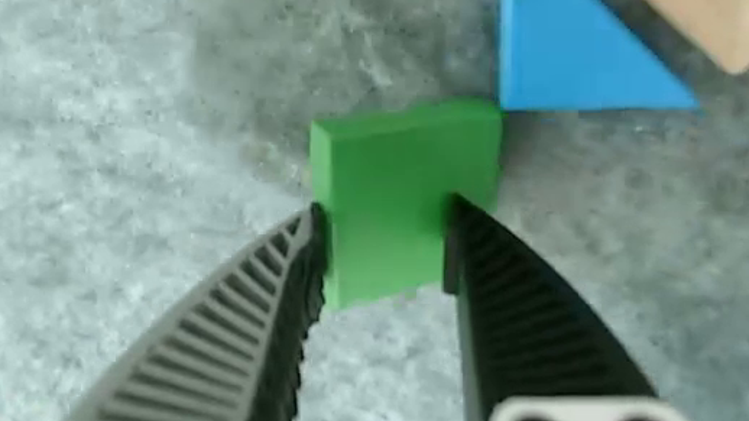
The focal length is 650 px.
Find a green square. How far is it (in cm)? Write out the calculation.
Location: (388, 169)
Edges: (402, 112), (422, 284)
Size in pixels = sqrt((422 - 402)^2 + (284 - 112)^2) = 173 px
Actual size: about 3.5 cm
Distance from the camera = focal length * actual size / size in pixels = 650 * 3.5 / 173 = 13.2 cm
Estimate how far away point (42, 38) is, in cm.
12.6
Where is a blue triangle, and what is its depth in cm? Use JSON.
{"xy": [568, 54], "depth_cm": 11.9}
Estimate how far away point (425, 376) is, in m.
0.15
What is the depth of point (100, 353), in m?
0.15
